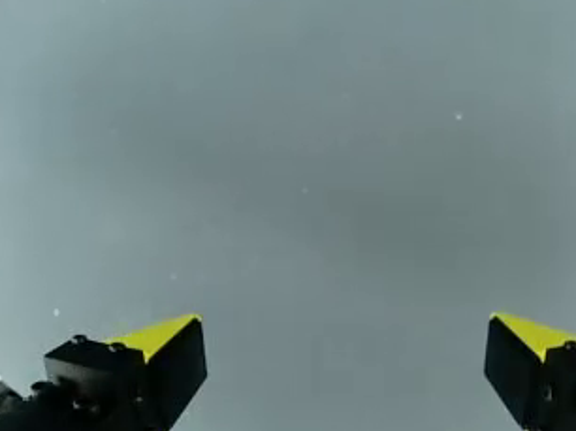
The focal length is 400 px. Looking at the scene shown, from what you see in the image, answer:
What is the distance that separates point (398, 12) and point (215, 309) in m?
0.317

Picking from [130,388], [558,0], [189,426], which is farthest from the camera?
[189,426]

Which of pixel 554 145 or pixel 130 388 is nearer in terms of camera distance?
pixel 130 388

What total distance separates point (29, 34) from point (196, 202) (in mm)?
336

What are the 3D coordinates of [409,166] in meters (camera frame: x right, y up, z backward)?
(0.101, 0.040, -0.320)

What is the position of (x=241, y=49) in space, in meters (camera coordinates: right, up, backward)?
(-0.046, 0.150, -0.344)

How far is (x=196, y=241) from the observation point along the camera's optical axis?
357mm

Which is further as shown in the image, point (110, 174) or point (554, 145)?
point (110, 174)

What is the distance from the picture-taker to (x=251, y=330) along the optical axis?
35.1cm

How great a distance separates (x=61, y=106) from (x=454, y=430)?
1.724 ft

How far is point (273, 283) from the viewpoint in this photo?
34.5 centimetres

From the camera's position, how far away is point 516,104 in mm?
299

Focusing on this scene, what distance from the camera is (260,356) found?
0.350 metres

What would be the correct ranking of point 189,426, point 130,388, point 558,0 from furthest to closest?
point 189,426, point 558,0, point 130,388

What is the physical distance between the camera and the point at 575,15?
28.0 cm

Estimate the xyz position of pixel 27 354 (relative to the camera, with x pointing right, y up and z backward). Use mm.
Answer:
(-340, -185, -413)

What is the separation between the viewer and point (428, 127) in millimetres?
315

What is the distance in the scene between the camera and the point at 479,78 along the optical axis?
30.5 cm

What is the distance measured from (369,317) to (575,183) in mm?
222

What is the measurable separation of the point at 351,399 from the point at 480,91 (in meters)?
0.301

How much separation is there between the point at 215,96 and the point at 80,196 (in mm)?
181

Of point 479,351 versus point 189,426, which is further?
point 189,426

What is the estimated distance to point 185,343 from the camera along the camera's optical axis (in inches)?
4.32
